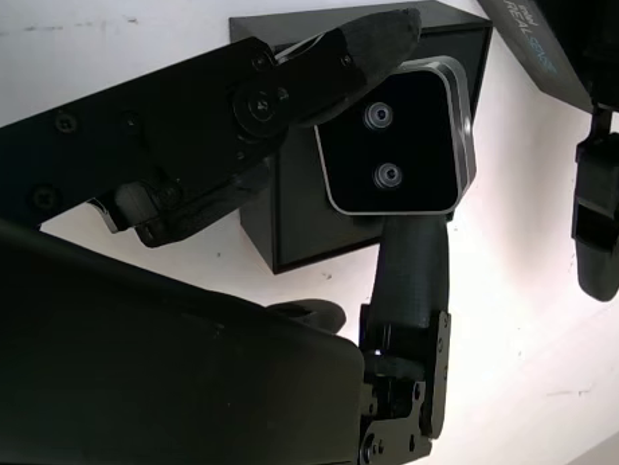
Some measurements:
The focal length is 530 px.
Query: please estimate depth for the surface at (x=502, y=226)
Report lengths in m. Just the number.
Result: 0.327
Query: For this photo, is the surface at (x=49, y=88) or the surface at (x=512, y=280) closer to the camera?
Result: surface at (x=49, y=88)
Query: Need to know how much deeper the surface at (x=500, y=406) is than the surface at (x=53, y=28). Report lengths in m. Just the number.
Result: 0.334
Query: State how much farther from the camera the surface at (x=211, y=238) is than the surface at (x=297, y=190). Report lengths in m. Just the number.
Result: 0.043
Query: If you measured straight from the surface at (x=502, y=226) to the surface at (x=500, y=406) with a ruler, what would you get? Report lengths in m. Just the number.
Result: 0.239
